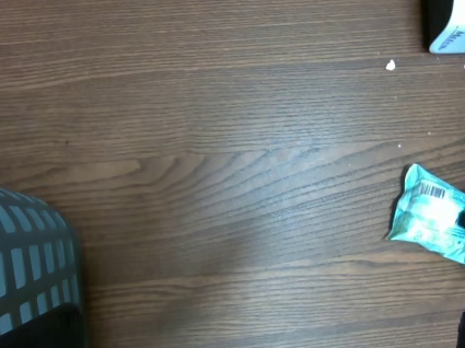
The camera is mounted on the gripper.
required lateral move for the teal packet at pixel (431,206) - Right.
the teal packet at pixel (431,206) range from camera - 37 centimeters.
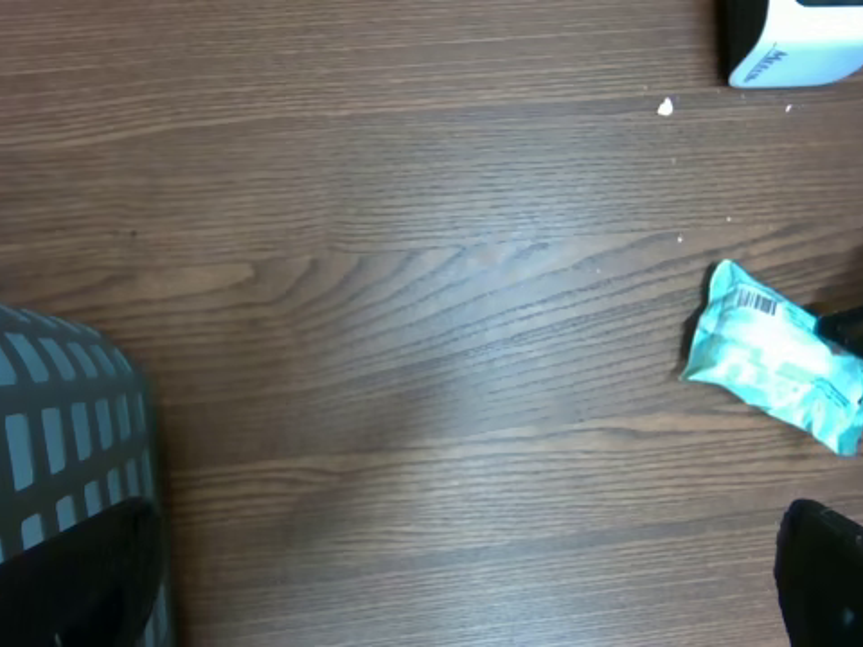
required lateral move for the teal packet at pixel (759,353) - Right.
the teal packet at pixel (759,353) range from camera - 37 centimeters.
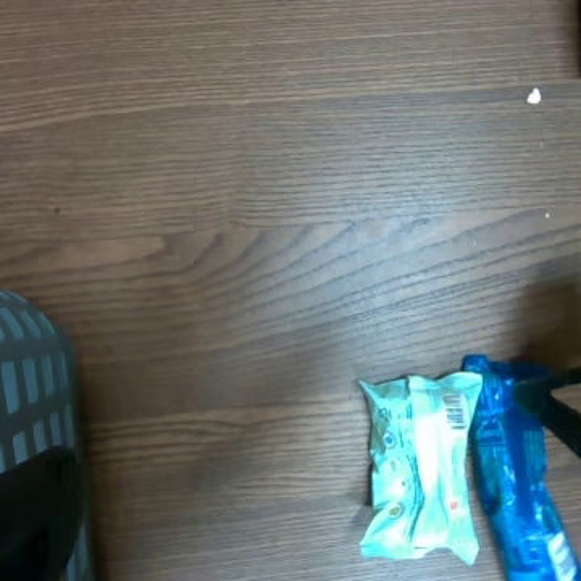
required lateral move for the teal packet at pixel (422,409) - Right.
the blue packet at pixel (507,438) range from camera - 35 centimeters.
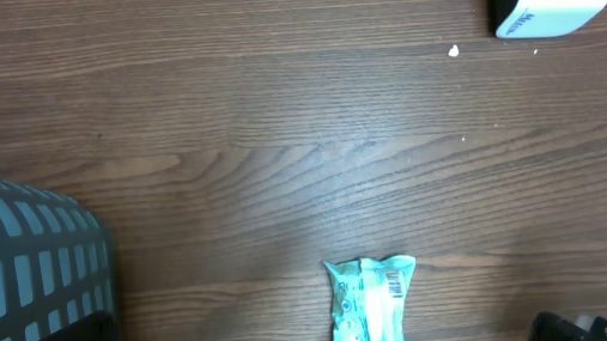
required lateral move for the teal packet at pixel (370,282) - Right.
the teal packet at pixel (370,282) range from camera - 35 centimeters.
